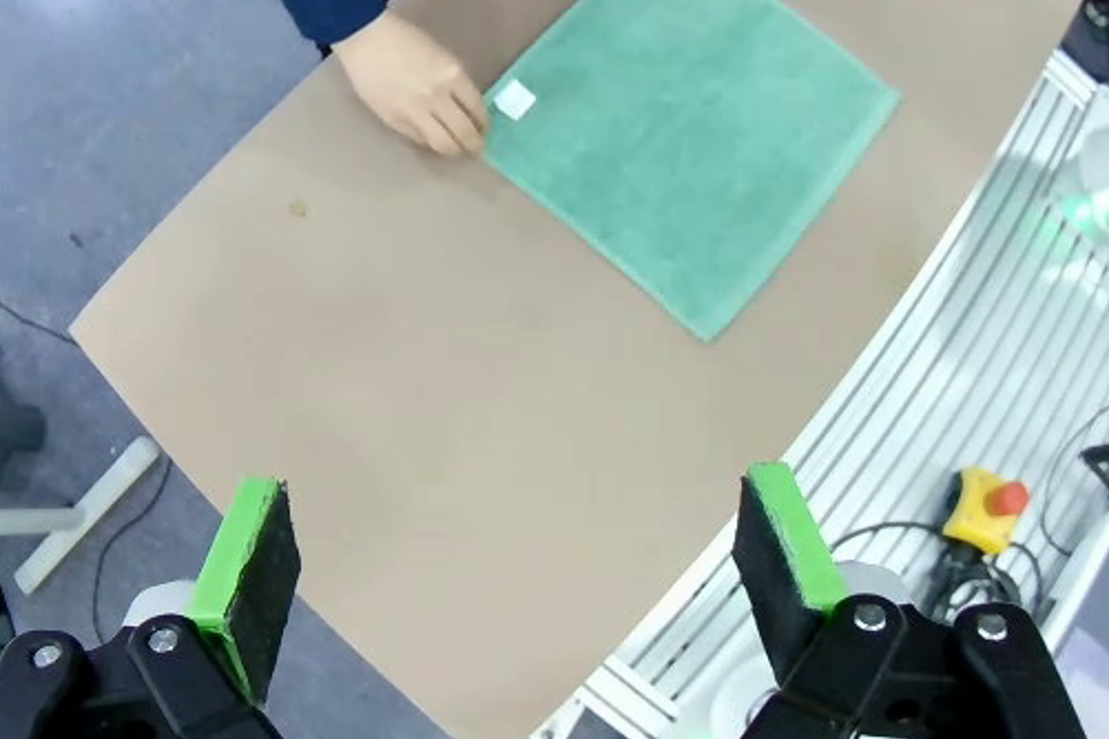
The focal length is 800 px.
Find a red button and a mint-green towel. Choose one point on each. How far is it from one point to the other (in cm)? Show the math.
Red button: at (1008, 498), depth ≈ 70.5 cm
Mint-green towel: at (698, 122), depth ≈ 77.2 cm
Difference in the image plane ≈ 50.8 cm
Depth difference = 77.2 − 70.5 = 6.7 cm
Straight-line distance = √(difference in the image plane² + depth difference²) = √(50.8² + 6.7²) = 51.2 cm
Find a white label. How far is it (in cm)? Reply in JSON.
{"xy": [514, 100], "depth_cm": 78.1}
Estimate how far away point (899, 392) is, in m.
0.836
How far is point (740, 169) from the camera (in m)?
0.759
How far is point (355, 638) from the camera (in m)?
0.664
